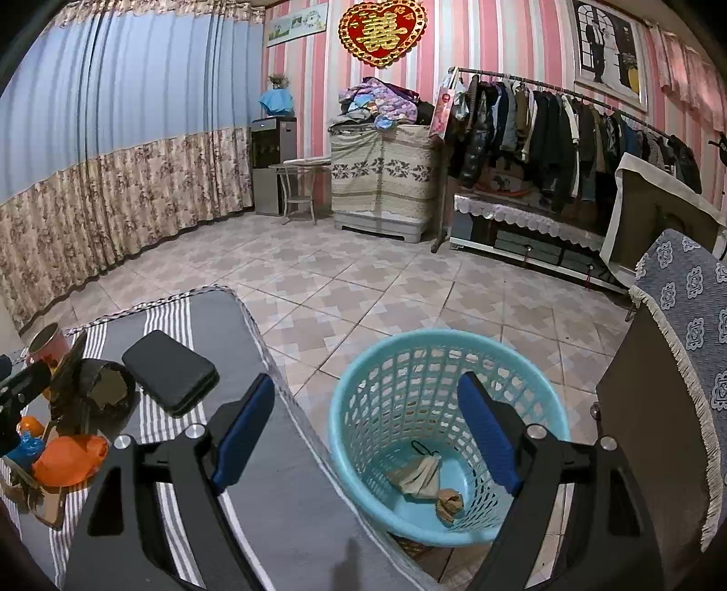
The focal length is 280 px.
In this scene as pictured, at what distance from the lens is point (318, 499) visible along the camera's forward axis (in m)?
0.182

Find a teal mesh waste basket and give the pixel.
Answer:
(363, 409)

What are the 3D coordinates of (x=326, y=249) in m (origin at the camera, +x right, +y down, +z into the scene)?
(-0.256, -0.332, 1.891)

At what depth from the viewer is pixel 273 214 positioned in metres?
2.687

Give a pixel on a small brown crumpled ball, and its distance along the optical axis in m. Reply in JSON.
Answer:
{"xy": [449, 503], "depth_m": 0.310}

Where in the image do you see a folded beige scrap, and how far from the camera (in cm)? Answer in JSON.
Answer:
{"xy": [420, 473], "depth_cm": 36.2}

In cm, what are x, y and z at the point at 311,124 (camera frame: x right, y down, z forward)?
(-52.1, -172.5, 236.8)

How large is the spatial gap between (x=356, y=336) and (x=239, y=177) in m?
2.400

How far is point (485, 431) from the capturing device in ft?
0.267

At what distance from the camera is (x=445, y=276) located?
1594mm

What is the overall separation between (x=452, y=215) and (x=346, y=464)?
1986mm

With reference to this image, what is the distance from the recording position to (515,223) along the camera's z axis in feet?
5.569

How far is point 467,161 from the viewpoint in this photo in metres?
1.504

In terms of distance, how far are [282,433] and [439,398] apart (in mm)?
238

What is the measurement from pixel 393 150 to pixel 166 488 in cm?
202.1

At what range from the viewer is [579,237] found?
4.814 feet

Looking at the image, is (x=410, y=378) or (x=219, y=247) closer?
(x=410, y=378)

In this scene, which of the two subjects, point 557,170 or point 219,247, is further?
point 219,247

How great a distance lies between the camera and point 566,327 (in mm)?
1184

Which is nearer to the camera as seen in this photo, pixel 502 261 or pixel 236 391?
pixel 236 391
